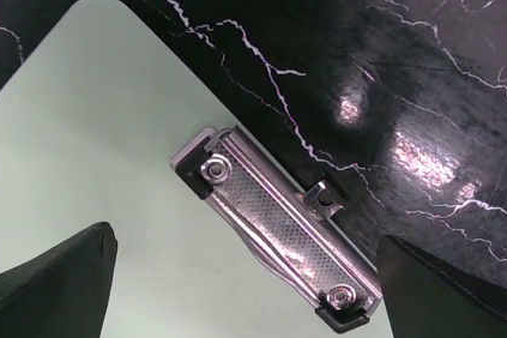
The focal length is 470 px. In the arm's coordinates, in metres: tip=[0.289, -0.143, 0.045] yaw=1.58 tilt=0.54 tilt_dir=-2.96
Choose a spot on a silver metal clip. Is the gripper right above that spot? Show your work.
Silver metal clip: at (283, 222)
Spot straight below the gripper: (252, 206)
Error right in the picture ≈ 0.012 m
Error up in the picture ≈ -0.006 m
Picture right, in the arm's axes = (cos(yaw), sin(yaw)) = (cos(1.58), sin(1.58)) = (-0.009, 1.000)
Picture up, in the arm's axes = (-sin(yaw), cos(yaw)) = (-1.000, -0.009)
Move = error right · picture right + error up · picture up = 0.012 · (-0.009, 1.000) + (-0.006) · (-1.000, -0.009) = (0.006, 0.012) m
Goal = tip + move = (0.289, -0.143) + (0.006, 0.012) = (0.295, -0.131) m
Length of the move = √(0.006² + 0.012²) = 0.013 m
Lined up (within 0.02 m)? 0.013 < 0.02, so yes
